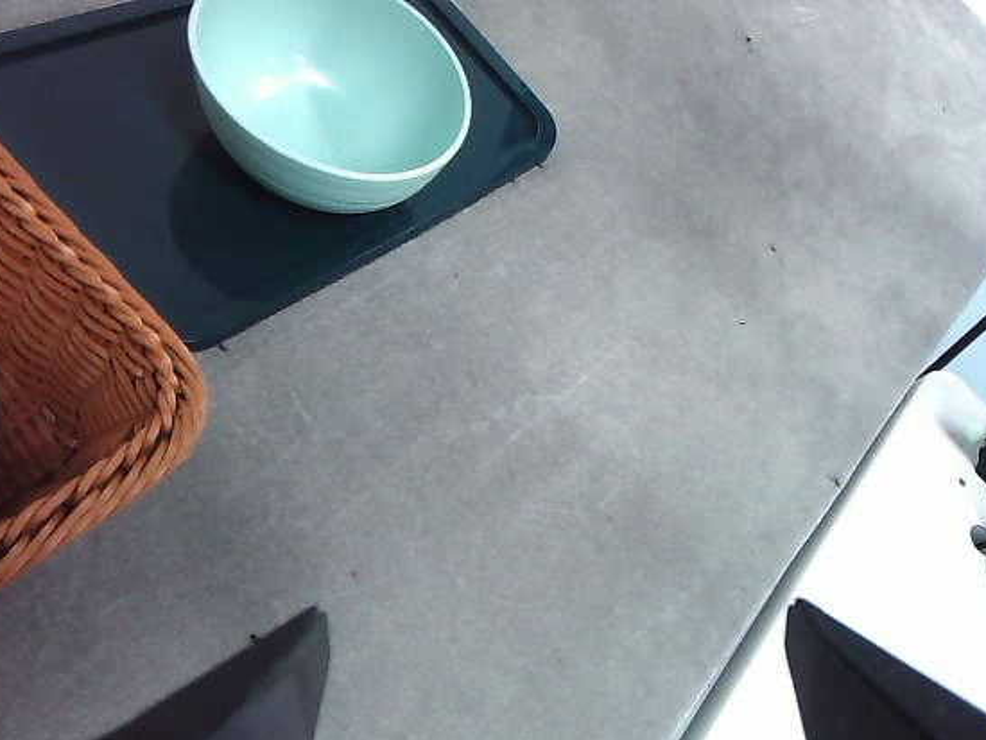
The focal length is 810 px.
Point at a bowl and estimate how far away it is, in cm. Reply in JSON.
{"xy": [328, 99], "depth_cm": 41.3}
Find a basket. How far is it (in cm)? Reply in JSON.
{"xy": [63, 404], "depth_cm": 28.9}
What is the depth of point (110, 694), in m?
0.277
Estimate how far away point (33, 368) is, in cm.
29.1
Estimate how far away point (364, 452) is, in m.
0.351
